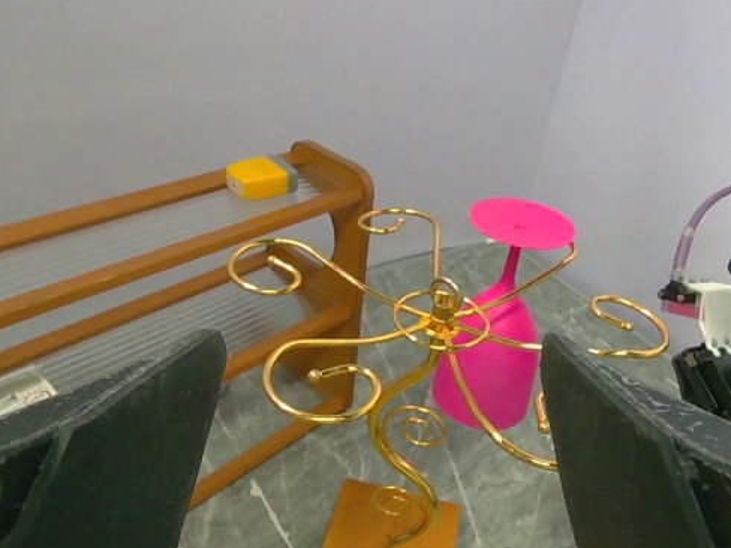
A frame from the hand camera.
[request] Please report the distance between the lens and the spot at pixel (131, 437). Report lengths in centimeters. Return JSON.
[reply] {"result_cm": 10.4}
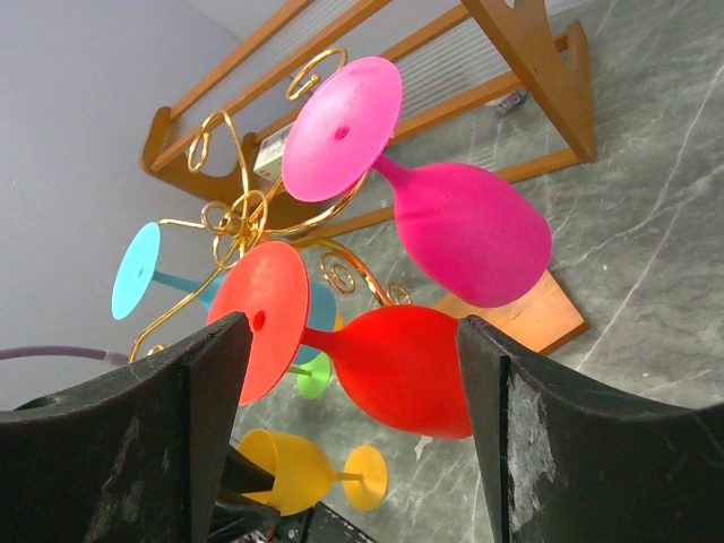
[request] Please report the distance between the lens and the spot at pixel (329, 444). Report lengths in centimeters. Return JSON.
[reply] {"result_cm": 60.8}
